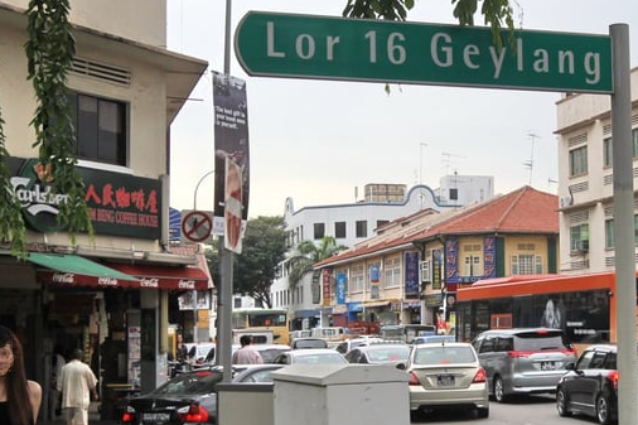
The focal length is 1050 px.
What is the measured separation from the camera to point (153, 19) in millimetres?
20689

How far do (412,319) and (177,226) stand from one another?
3686cm

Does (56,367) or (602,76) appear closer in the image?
(602,76)

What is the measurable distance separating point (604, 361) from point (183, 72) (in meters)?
10.2

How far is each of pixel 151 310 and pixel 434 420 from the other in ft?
21.0

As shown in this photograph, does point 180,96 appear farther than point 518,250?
No

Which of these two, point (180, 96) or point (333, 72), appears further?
point (180, 96)

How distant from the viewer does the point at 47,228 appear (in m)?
18.6

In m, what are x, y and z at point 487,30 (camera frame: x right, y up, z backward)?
(0.87, 0.94, -5.47)

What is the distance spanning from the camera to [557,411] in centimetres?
2254

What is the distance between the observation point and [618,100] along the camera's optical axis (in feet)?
18.5

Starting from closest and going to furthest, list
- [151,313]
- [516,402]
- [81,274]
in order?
1. [81,274]
2. [151,313]
3. [516,402]

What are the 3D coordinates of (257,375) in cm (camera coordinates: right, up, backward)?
(-90, -242, -1564)

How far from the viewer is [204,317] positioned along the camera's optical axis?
5913 cm

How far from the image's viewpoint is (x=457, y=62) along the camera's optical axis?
540 cm

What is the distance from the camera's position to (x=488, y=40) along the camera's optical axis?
18.0 ft

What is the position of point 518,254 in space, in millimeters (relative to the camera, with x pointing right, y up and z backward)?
(12189, -2520, -63410)

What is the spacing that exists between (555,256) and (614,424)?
150ft

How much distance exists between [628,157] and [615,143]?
0.33ft

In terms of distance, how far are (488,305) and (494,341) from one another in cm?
794

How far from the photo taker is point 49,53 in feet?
19.7

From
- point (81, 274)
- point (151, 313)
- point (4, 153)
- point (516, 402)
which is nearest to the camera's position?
point (4, 153)

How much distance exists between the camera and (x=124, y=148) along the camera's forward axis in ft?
67.0
